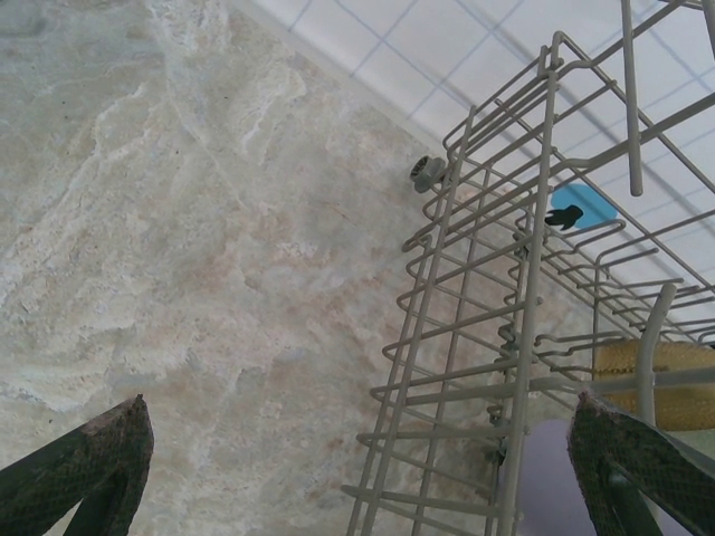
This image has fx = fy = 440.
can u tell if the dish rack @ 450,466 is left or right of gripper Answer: right
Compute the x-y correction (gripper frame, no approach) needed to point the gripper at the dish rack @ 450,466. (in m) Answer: right: 0.070, down: 0.211
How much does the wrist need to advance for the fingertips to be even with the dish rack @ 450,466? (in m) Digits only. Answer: 0.156
